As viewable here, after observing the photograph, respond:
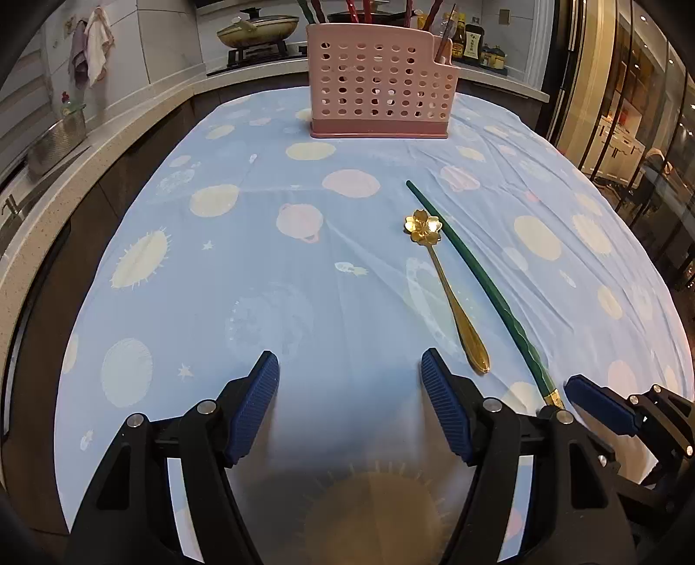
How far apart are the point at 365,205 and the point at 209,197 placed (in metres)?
0.14

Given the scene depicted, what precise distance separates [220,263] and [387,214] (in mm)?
125

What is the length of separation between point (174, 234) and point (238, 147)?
0.15 meters

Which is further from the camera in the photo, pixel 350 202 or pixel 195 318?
pixel 350 202

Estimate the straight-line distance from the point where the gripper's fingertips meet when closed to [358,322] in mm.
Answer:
18

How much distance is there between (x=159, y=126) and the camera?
42.3 centimetres

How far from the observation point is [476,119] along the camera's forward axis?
0.38 metres

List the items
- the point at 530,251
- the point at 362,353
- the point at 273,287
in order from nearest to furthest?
the point at 362,353 < the point at 273,287 < the point at 530,251

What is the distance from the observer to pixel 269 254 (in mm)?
170

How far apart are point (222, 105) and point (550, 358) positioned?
65.6 cm

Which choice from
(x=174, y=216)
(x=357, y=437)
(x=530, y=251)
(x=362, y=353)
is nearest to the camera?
(x=357, y=437)

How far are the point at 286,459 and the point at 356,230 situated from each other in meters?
0.15

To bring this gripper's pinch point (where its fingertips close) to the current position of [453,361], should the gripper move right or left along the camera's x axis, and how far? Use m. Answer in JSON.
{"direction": "right", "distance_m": 0.055}

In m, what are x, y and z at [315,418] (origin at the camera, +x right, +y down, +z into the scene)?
(-0.015, 0.062, 0.111)

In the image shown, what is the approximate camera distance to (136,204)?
22.0 cm

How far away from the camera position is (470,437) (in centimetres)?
6.4

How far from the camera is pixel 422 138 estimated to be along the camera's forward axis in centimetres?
29.8

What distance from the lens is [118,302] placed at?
5.67 inches

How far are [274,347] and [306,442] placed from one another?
51 millimetres

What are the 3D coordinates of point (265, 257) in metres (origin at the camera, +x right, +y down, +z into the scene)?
(-0.054, -0.016, 0.168)

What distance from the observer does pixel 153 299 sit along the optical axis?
0.482 feet

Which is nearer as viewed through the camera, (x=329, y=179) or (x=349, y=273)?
(x=349, y=273)

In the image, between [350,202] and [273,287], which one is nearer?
[273,287]

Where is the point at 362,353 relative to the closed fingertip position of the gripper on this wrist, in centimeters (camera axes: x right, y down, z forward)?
(0.7, 0.1, 0.0)

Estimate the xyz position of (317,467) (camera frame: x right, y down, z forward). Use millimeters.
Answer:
(-13, 81, 96)

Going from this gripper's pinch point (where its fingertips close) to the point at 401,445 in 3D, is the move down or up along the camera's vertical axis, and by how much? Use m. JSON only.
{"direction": "down", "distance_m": 0.039}

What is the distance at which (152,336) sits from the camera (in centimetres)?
13.1
